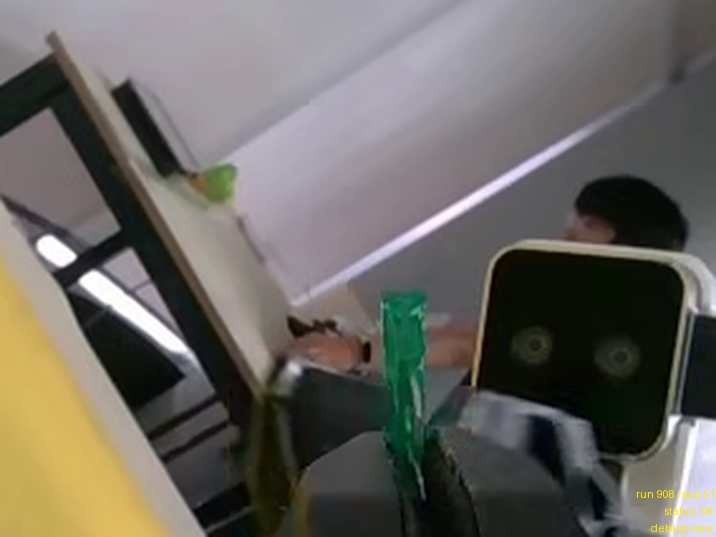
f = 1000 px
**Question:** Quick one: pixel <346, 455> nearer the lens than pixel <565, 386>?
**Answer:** Yes

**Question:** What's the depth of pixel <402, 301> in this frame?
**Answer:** Around 94 mm

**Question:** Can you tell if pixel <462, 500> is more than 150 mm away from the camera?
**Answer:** No

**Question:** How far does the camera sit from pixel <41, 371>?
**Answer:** Around 589 mm

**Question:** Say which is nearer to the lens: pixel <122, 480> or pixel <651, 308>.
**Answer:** Pixel <651, 308>

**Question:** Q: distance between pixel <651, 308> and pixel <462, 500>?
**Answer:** Around 148 mm

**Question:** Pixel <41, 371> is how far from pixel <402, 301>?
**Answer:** Around 536 mm

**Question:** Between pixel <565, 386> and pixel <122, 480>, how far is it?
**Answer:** Around 437 mm

